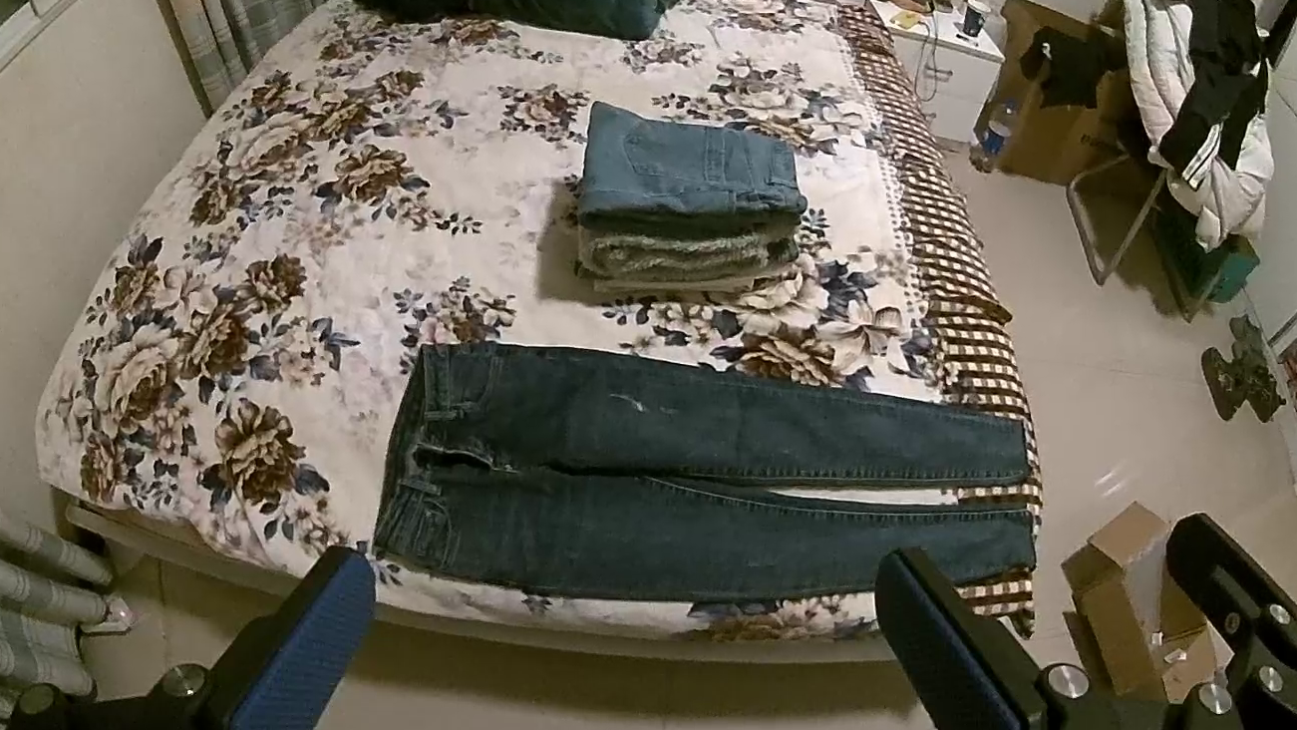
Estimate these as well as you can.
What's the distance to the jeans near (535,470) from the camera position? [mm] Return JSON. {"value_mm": 735}
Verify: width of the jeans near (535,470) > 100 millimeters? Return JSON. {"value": true}
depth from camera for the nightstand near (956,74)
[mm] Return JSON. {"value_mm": 1656}
